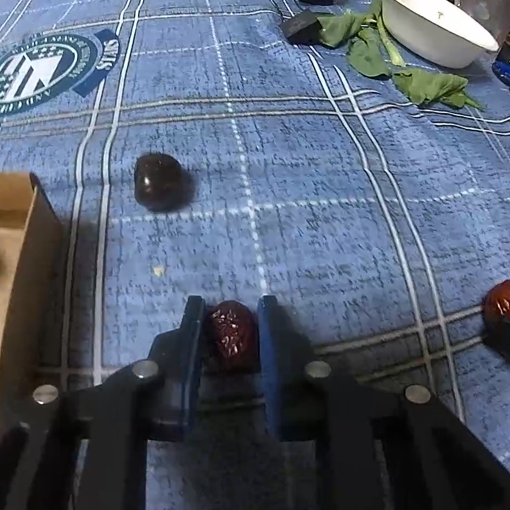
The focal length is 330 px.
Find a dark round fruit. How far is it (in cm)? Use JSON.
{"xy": [159, 176], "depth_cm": 14.1}
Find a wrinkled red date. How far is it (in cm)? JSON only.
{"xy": [230, 326], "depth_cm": 11.4}
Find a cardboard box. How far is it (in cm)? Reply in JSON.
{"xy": [7, 212], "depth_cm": 12.5}
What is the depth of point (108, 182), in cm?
15.7
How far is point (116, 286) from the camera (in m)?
0.13
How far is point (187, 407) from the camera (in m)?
0.07
